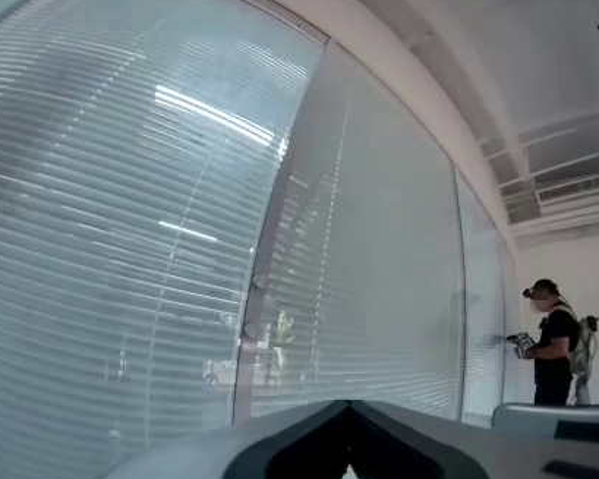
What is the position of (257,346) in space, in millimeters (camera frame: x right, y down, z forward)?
(-98, 224, 441)

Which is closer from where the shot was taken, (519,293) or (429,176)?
(429,176)

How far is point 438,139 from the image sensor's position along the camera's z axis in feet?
4.27

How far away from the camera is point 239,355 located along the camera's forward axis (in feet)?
1.37

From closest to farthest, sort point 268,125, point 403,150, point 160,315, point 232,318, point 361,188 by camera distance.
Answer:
point 160,315 < point 232,318 < point 268,125 < point 361,188 < point 403,150

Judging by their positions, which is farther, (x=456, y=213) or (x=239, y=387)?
(x=456, y=213)

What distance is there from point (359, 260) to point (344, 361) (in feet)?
1.00

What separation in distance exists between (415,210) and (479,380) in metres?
1.17

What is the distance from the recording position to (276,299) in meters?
0.50

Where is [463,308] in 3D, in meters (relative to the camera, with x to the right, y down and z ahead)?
(0.893, 0.348, 0.956)

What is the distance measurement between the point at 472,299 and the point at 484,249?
0.56 metres

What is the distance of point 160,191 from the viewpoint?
0.45 meters

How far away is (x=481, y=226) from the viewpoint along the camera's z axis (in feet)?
4.62

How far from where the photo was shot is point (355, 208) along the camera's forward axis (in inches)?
27.99

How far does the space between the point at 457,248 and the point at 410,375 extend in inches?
32.18

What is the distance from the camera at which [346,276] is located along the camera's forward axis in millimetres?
615

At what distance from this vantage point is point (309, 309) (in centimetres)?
52.9

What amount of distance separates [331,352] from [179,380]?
0.36 m

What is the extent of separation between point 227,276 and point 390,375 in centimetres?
58.8

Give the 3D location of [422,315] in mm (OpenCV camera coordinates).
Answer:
(486, 293, 750)

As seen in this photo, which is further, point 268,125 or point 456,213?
point 456,213

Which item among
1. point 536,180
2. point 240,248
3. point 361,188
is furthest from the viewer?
point 536,180

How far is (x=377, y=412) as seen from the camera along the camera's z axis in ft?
0.24
